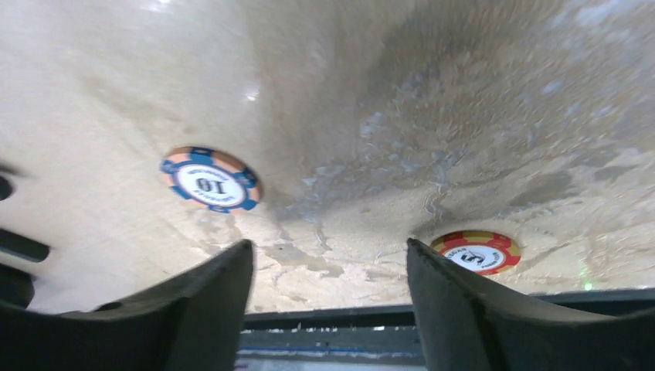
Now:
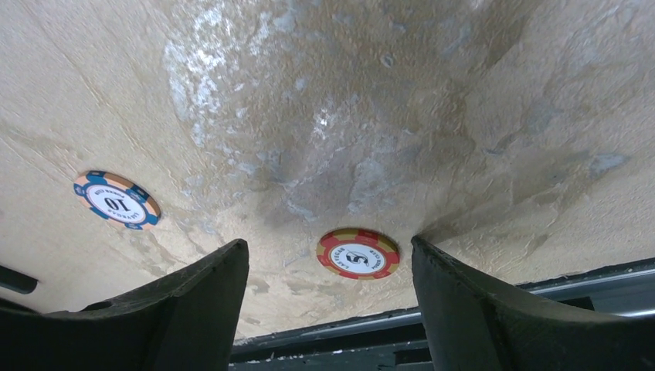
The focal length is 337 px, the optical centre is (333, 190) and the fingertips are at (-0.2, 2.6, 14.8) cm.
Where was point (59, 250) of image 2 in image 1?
[97, 221]
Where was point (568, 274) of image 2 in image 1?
out of view
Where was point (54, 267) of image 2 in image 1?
[79, 237]
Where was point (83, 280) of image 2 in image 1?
[111, 252]
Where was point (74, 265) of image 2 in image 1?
[108, 237]
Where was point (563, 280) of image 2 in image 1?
out of view
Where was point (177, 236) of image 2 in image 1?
[264, 221]
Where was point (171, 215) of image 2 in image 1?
[271, 201]
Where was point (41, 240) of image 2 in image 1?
[76, 210]
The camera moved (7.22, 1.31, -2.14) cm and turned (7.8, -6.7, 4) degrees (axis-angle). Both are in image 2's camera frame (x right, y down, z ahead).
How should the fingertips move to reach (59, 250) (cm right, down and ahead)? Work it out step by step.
Same point in image 1: (97, 221)
Lens distortion: small
Without the rotation = (97, 221) rotated by (-7.8, 6.7, -4) degrees = (151, 279)
Disparity in x = 151 - 59 = 92 px
Pixels from centre = 151 - 333 = -182 px
Depth = (focal length * move right - pixels from centre * move ahead) / disparity = (337 * 7.22 - (-182) * (-2.14)) / 92 = (2433.14 - 389.48) / 92 = 2043.66 / 92 = 22.2 cm
Right of the camera ≈ -18.4 cm
Down from the camera ≈ 4.0 cm
From the fingertips = (right, down, depth) - fingertips = (-18.4, 4.0, 22.2) - (-0.2, 2.6, 14.8) = (-18.2, 1.4, 7.4) cm
Between the fingers? no
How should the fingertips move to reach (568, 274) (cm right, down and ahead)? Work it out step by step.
Same point in image 1: out of view, so can't triangulate
Estimated depth ≈ 14.6 cm
Right of the camera = (x - centre x) * depth / focal length = (568 - 333) * 14.6 / 337 = 10.2 cm
Down from the camera = (y - centre y) * depth / focal length = (274 - 190) * 14.6 / 337 = 3.6 cm
From the fingertips = (right, down, depth) - fingertips = (10.2, 3.6, 14.6) - (-0.2, 2.6, 14.8) = (10.4, 1.0, -0.2) cm
Between the fingers? no
